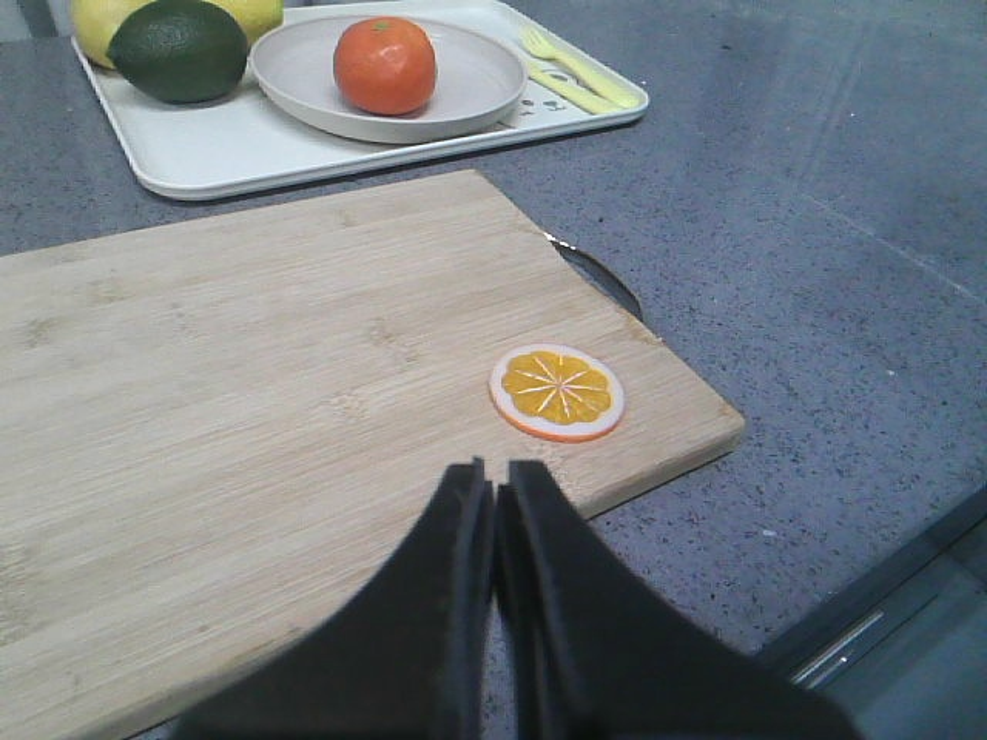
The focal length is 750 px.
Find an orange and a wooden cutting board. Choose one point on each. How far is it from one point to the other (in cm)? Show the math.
Orange: pixel (552, 392), depth ~ 32.3 cm
Wooden cutting board: pixel (241, 393), depth ~ 31.0 cm
Offset across the image ~ 12.8 cm
Depth offset = 32.3 - 31.0 = 1.3 cm
Straight-line distance = sqrt(offset across the image**2 + depth offset**2) = sqrt(12.8**2 + 1.3**2) = 12.9 cm
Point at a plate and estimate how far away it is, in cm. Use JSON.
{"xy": [481, 80], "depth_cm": 61.2}
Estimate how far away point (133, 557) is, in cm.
25.1
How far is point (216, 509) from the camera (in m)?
0.268
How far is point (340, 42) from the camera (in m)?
0.521
